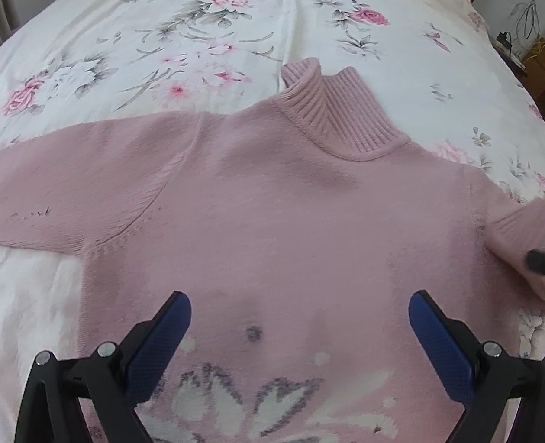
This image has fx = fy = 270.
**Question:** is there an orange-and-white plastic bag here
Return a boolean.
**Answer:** False

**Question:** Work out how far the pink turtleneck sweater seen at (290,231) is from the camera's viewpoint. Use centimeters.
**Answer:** 22.6

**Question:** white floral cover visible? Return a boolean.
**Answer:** True

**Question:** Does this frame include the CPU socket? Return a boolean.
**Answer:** False

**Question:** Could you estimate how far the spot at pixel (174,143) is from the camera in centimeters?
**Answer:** 25.0

